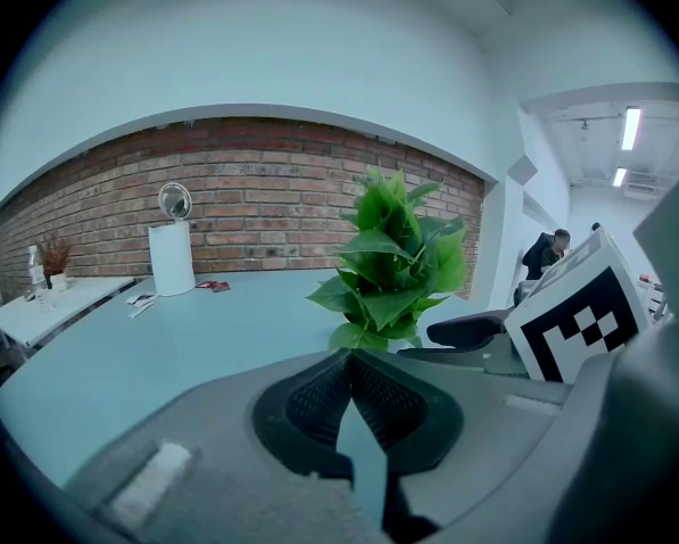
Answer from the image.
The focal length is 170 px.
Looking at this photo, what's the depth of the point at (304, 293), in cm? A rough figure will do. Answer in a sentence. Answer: Seen from the camera, the point at (304, 293) lies at a depth of 51 cm.
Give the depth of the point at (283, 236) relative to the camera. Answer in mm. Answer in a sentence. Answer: The camera is separated from the point at (283, 236) by 711 mm.
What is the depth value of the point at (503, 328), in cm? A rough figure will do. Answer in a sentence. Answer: The point at (503, 328) sits 12 cm from the camera.
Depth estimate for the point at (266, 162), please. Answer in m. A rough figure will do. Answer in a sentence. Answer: The range from the camera to the point at (266, 162) is 0.61 m.
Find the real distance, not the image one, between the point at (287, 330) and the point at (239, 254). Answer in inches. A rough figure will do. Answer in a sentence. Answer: The direct distance between the point at (287, 330) and the point at (239, 254) works out to 20 in.
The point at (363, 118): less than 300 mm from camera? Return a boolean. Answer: False
